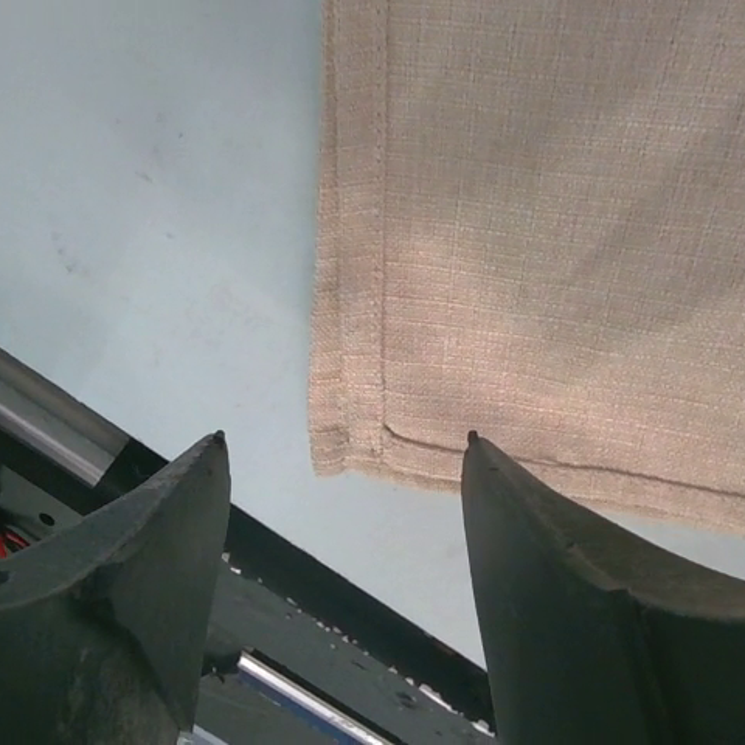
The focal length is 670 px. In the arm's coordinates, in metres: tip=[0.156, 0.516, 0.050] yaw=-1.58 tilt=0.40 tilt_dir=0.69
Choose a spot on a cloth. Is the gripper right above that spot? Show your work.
Cloth: pixel (658, 278)
Spot straight below the gripper: (380, 365)
Gap right in the image ≈ 0.062 m
Gap up in the image ≈ 0.033 m
Image right, in the arm's axes = (cos(yaw), sin(yaw)) = (cos(-1.58), sin(-1.58)) = (-0.009, -1.000)
Image up, in the arm's axes = (-sin(yaw), cos(yaw)) = (1.000, -0.009)
Move = gap right × image right + gap up × image up = 0.062 × (-0.009, -1.000) + 0.033 × (1.000, -0.009) = (0.032, -0.062) m
Goal = tip + move = (0.156, 0.516) + (0.032, -0.062) = (0.188, 0.454) m
Distance to move = √(0.032² + (-0.062)²) = 0.070 m
Lined up (within 0.02 m)? 0.070 ≥ 0.02, so no
